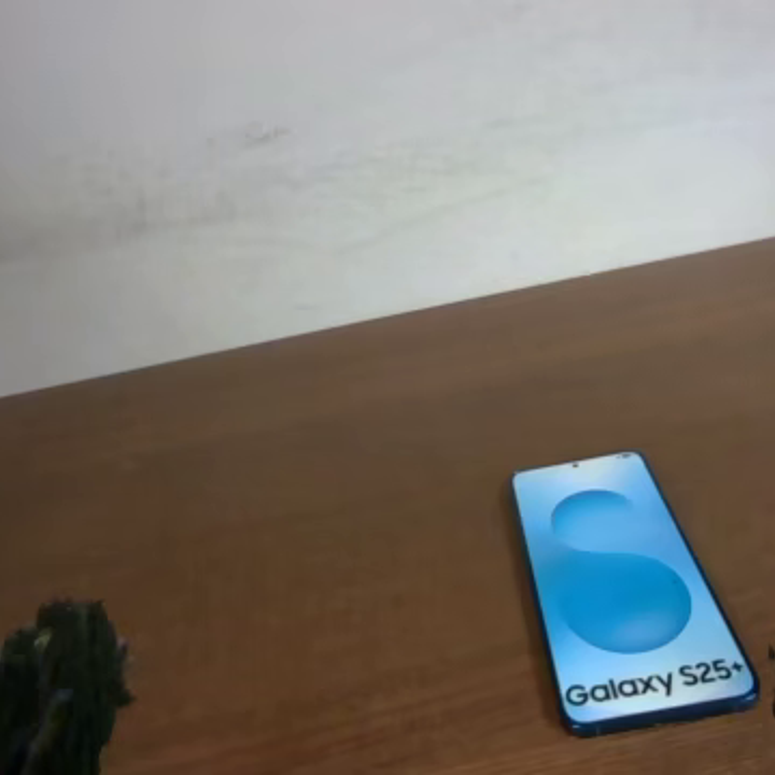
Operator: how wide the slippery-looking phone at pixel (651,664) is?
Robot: Measured across, the slippery-looking phone at pixel (651,664) comes to 7.5 cm.
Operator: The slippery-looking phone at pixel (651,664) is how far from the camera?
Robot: The distance from the camera to the slippery-looking phone at pixel (651,664) is 27.7 cm.
